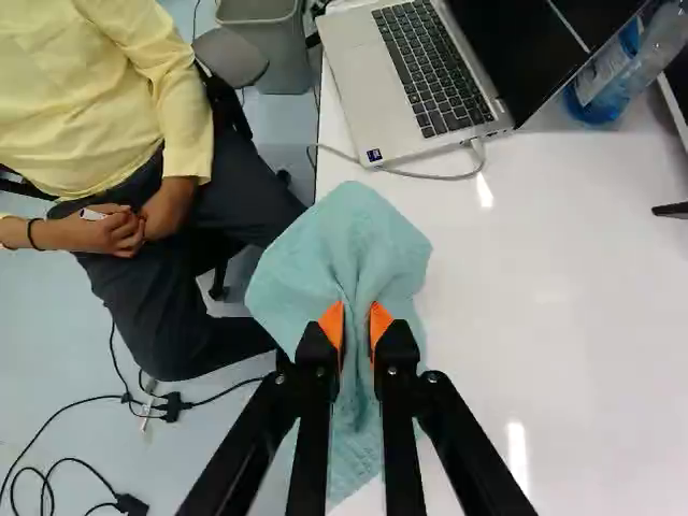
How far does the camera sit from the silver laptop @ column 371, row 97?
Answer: 38.0 cm.
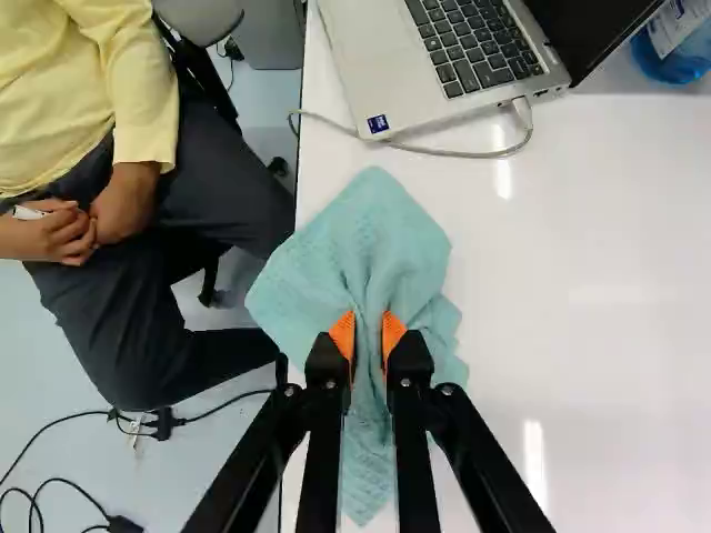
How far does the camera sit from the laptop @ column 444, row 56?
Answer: 27.1 cm.
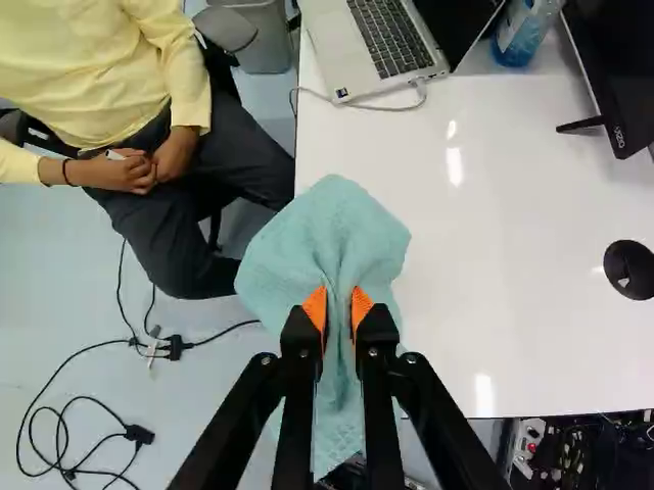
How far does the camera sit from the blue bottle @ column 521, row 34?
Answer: 38.9 cm.
